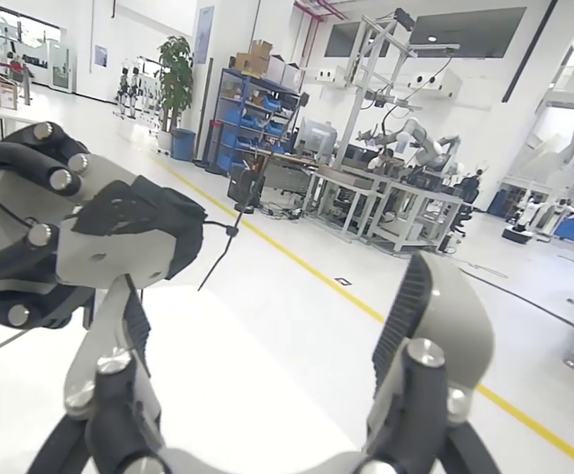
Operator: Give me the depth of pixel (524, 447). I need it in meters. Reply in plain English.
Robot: I'd say 1.44 m.
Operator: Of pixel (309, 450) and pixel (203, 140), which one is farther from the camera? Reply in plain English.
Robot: pixel (203, 140)
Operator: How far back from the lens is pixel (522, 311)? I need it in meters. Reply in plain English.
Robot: Depth: 3.21 m.
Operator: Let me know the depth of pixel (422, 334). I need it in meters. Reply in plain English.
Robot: Estimated at 0.08 m.
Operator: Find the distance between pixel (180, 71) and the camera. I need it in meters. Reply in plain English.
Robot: Roughly 5.32 m.
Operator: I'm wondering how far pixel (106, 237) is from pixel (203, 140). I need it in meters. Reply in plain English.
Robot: It comes to 5.55 m.
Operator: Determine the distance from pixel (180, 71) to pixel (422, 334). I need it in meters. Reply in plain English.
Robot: It comes to 6.19 m.
